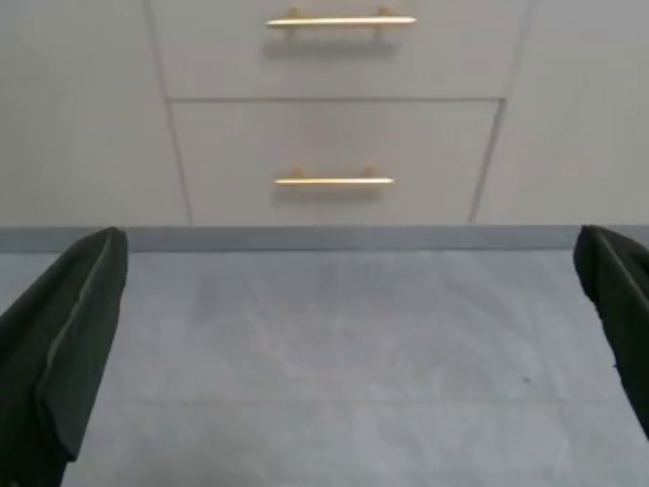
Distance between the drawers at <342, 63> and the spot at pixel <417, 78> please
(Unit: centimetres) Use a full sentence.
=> The actual distance between the drawers at <342, 63> and the spot at pixel <417, 78> is close to 9.5 centimeters.
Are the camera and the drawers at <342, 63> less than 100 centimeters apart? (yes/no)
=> yes
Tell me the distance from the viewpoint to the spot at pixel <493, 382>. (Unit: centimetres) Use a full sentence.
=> The distance from the camera to the spot at pixel <493, 382> is 82.5 centimeters.
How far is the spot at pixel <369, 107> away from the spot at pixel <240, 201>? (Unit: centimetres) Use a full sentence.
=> From the spot at pixel <369, 107> to the spot at pixel <240, 201> it is 23.8 centimeters.
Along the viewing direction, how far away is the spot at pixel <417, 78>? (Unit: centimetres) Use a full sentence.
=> The distance from the camera to the spot at pixel <417, 78> is 73.8 centimeters.
